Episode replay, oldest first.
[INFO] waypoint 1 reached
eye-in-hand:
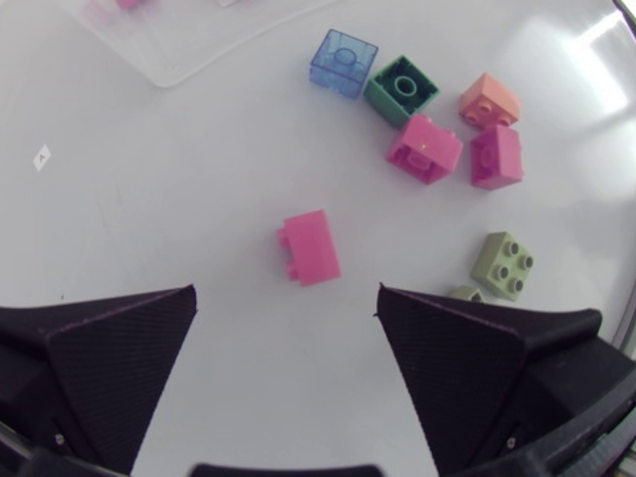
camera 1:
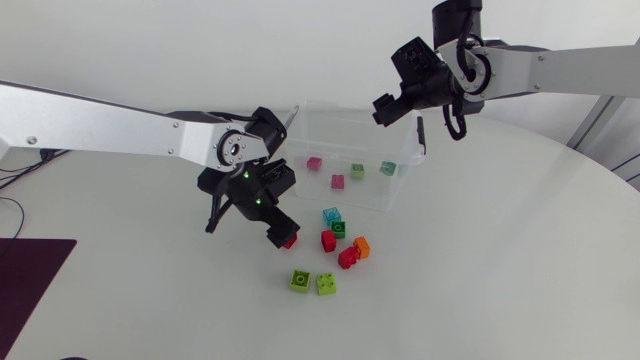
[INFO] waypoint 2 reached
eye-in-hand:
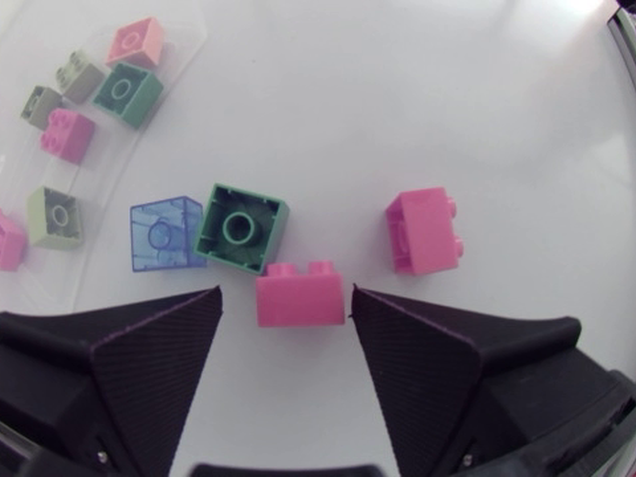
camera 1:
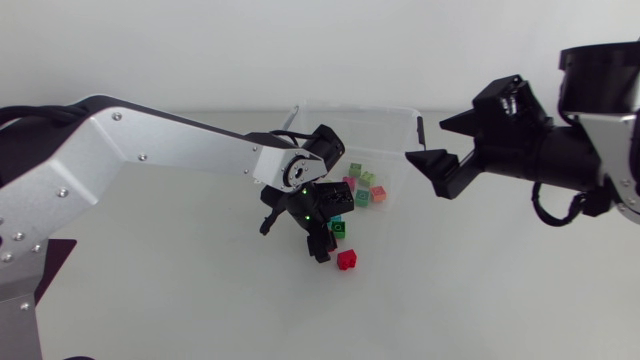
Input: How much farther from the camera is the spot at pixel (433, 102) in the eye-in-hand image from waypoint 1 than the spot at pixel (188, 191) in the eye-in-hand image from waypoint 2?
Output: 0.029 m.
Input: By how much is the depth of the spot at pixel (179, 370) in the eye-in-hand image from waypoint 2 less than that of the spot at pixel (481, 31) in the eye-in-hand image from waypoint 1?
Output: 0.109 m.
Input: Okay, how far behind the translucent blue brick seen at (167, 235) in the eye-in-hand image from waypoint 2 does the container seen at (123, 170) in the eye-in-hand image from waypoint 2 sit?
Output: 0.026 m.
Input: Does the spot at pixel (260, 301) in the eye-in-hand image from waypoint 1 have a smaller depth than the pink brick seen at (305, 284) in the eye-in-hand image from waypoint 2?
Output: Nope.
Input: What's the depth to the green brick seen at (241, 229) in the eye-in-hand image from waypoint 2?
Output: 0.126 m.
